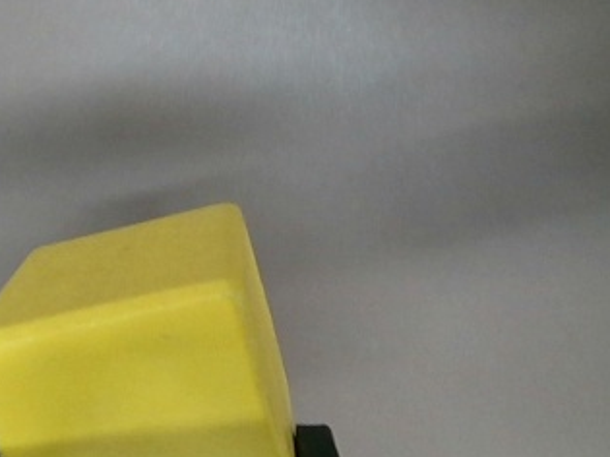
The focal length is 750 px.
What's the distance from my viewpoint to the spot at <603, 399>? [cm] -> Approx. 31.7 centimeters
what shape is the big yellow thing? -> boxy with rounded edges
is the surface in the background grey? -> yes, it's grey
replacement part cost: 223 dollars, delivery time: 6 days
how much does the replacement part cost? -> the replacement part costs 223 dollars.
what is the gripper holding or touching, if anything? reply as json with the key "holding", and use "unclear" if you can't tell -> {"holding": "unclear"}
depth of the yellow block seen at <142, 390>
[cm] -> Approx. 13.0 centimeters
